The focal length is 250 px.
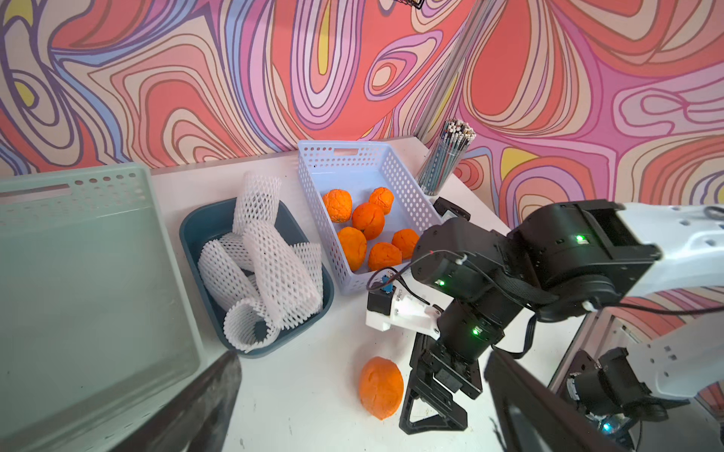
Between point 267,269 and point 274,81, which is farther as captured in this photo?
point 274,81

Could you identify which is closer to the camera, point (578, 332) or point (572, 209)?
point (572, 209)

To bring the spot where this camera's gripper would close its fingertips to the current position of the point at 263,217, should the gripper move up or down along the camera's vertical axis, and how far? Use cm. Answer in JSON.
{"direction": "up", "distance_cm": 5.8}

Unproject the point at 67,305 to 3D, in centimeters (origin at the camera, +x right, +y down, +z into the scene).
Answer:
(-38.3, 10.1, 32.8)

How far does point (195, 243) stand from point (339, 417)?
1.082 ft

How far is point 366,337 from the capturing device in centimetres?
42.5

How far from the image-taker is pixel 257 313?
0.320m

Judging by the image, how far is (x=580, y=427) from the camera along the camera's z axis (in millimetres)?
61

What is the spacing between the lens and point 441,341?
0.285 metres

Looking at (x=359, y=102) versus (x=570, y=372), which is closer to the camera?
(x=570, y=372)

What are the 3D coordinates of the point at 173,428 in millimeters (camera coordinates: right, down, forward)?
(-47, 48, 63)

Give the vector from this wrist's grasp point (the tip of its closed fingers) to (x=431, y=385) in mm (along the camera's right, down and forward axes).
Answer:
(70, 107, 165)

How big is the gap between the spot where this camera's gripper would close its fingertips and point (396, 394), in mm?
303

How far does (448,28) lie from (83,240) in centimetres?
92.2

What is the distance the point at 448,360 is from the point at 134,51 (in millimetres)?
608

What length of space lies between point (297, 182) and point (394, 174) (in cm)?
24.8

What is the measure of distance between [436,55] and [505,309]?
2.488 feet

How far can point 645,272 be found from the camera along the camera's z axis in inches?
7.49

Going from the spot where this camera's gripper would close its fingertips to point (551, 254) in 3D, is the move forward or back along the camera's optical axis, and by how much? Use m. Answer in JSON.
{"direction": "forward", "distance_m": 0.119}

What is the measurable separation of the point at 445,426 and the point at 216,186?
0.537 m

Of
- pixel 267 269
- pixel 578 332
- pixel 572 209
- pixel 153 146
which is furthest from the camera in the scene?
pixel 578 332

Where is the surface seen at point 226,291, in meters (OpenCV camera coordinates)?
(-0.186, 0.088, 0.345)

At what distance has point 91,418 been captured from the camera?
10.83 inches

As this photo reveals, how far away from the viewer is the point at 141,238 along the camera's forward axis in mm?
408

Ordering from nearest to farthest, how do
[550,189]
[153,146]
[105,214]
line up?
[105,214], [153,146], [550,189]

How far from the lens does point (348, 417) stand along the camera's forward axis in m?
0.349

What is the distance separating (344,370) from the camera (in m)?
0.385
